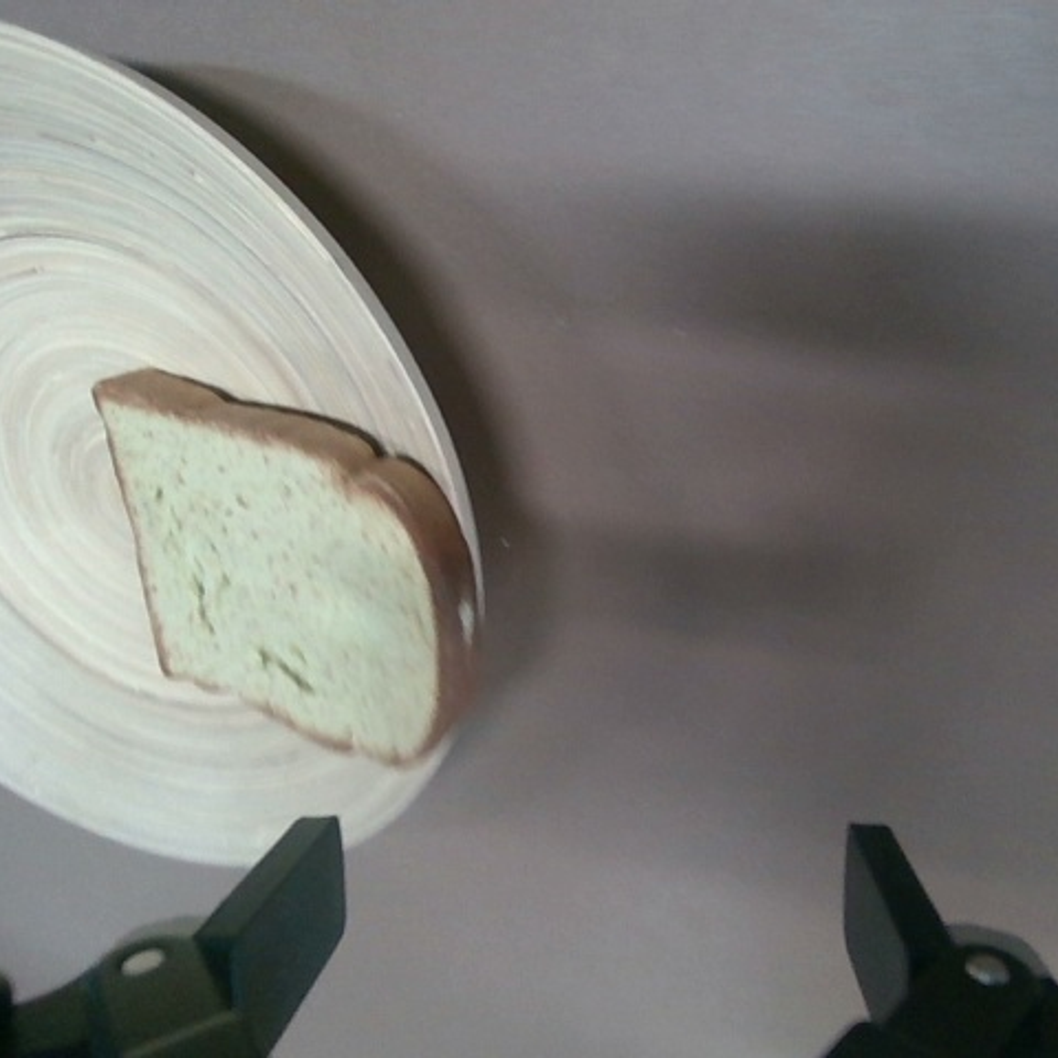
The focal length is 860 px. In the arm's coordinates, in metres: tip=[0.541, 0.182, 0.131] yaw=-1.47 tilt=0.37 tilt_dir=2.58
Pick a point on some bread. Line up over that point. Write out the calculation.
Bread: pixel (303, 556)
Where the gripper would land: (711, 563)
Error right in the image ≈ -0.121 m
Error up in the image ≈ 0.009 m
Image right, in the arm's axes = (cos(yaw), sin(yaw)) = (cos(-1.47), sin(-1.47)) = (0.101, -0.995)
Image up, in the arm's axes = (-sin(yaw), cos(yaw)) = (0.995, 0.101)
Move = error right × image right + error up × image up = -0.121 × (0.101, -0.995) + 0.009 × (0.995, 0.101) = (-0.003, 0.121) m
New position = tip + move = (0.541, 0.182) + (-0.003, 0.121) = (0.538, 0.303) m
Distance to move = √((-0.003)² + 0.121²) = 0.121 m
Already lined up (within 0.02 m)? 0.121 ≥ 0.02, so no
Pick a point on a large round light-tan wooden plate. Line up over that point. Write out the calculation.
Large round light-tan wooden plate: pixel (120, 241)
Where the gripper would land: (711, 563)
Error right in the image ≈ -0.188 m
Error up in the image ≈ 0.100 m
Image right, in the arm's axes = (cos(yaw), sin(yaw)) = (cos(-1.47), sin(-1.47)) = (0.101, -0.995)
Image up, in the arm's axes = (-sin(yaw), cos(yaw)) = (0.995, 0.101)
Move = error right × image right + error up × image up = -0.188 × (0.101, -0.995) + 0.100 × (0.995, 0.101) = (0.081, 0.197) m
New position = tip + move = (0.541, 0.182) + (0.081, 0.197) = (0.622, 0.379) m
Distance to move = √(0.081² + 0.197²) = 0.213 m
Already lined up (within 0.02 m)? 0.213 ≥ 0.02, so no
